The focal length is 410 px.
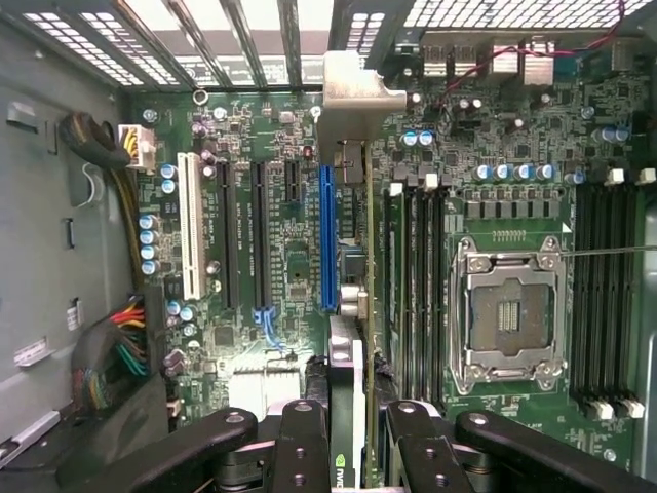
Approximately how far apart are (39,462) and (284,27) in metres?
0.190

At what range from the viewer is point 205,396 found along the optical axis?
25.7 cm

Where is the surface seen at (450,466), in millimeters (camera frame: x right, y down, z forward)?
(24, 43, 79)

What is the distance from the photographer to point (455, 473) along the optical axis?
7.6 cm

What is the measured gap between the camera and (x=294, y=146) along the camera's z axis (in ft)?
0.811

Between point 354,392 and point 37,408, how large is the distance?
13.3 cm

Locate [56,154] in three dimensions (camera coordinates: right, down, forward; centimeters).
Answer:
(-12.3, -4.4, 18.1)

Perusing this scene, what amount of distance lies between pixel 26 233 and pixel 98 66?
0.091m

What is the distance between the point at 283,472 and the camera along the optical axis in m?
0.076

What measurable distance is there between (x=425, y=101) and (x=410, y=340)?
14.9 centimetres

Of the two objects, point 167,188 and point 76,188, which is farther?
point 167,188

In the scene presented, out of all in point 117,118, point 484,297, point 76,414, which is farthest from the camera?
point 484,297

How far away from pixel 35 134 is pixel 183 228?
0.087m

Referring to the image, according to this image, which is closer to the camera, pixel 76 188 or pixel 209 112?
pixel 76 188

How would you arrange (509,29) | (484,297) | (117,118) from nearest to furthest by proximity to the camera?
(509,29), (117,118), (484,297)

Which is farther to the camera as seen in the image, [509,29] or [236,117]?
[236,117]

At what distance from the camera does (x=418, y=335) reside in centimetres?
25.8

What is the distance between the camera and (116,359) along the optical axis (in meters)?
0.207

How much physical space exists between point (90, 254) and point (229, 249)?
7.5 centimetres

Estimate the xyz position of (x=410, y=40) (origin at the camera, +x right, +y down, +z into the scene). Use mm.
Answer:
(45, -115, 219)

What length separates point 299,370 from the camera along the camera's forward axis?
25.9 cm

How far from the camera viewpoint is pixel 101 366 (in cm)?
18.8

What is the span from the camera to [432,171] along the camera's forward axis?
24.8 cm
